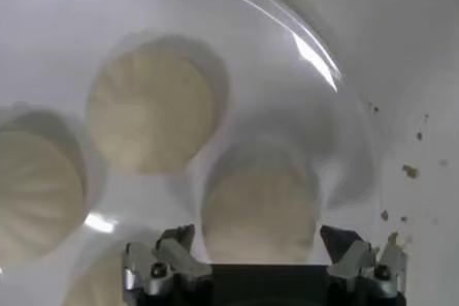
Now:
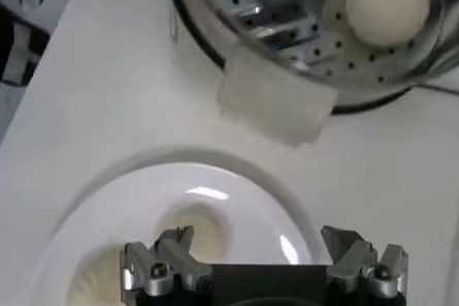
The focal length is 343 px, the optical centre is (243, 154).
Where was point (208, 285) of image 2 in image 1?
on the gripper
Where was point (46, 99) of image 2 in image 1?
out of view
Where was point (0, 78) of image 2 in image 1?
out of view
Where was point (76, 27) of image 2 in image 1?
out of view
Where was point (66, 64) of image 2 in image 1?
out of view
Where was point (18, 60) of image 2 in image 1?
out of view
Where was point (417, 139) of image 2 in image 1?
out of view
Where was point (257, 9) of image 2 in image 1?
out of view
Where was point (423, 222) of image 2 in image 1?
out of view
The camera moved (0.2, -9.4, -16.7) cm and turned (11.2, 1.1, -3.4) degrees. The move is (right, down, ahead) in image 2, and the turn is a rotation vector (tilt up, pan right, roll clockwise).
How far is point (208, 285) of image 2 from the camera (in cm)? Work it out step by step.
Match in image 1: it moves with the camera, so can't triangulate
Depth by eye ≈ 14.8 cm
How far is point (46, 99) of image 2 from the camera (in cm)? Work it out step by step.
Match in image 1: out of view, so can't triangulate
Depth by eye ≈ 40.6 cm
